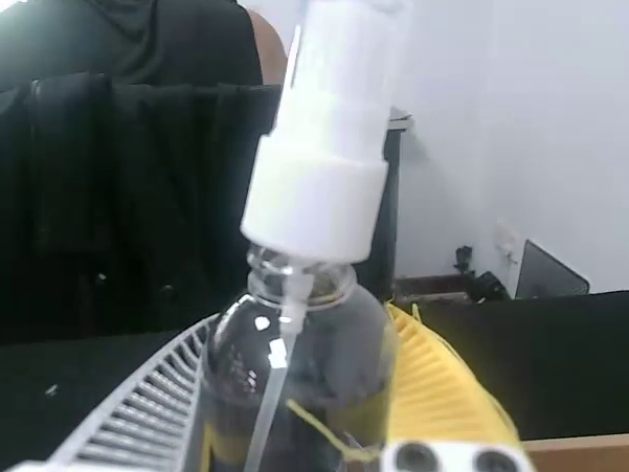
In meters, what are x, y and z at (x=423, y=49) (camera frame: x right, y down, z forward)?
(0.326, -0.559, 1.445)

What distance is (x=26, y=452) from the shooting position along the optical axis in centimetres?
26.7

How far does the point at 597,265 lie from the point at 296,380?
1.116 meters

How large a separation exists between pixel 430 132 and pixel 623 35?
2.108 ft

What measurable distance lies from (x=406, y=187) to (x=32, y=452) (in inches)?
55.98

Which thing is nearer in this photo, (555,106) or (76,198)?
(76,198)

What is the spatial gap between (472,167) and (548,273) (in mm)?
445

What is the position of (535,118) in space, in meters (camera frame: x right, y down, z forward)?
(0.546, -0.290, 1.201)

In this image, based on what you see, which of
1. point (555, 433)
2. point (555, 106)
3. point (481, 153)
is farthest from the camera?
point (481, 153)

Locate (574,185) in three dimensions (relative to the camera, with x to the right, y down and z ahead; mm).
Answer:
(575, -111, 1079)

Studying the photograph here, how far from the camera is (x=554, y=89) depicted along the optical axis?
44.18 inches

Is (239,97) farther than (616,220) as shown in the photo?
No

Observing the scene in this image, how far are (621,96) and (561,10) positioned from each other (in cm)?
28.0

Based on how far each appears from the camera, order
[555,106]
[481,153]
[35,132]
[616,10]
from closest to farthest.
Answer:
[35,132], [616,10], [555,106], [481,153]

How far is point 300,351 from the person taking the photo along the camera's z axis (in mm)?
89

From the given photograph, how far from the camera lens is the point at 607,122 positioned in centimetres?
96.7

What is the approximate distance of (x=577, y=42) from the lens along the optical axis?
40.66 inches

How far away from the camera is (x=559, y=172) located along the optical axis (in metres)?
1.127

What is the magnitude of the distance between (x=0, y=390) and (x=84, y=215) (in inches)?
6.71

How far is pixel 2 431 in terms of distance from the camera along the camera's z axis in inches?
11.07

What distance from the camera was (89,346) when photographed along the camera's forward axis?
365mm

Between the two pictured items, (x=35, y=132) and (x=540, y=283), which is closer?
(x=35, y=132)

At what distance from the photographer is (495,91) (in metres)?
1.370
